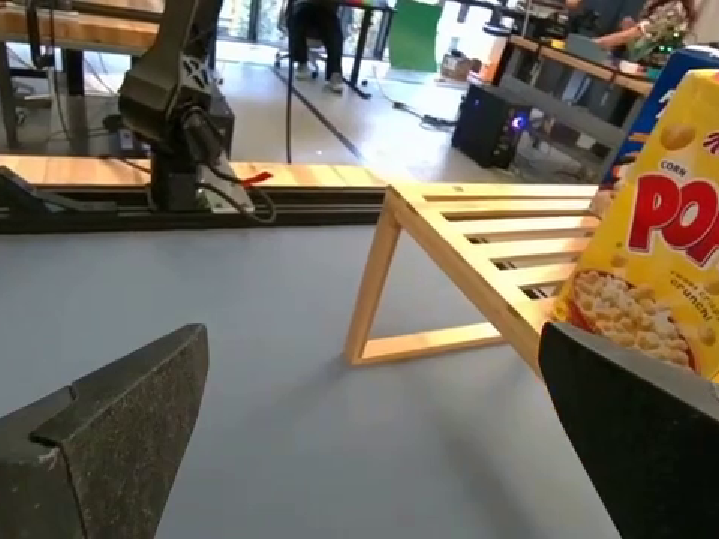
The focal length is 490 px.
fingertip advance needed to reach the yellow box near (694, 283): 6.7 cm.
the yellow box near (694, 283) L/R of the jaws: Right.
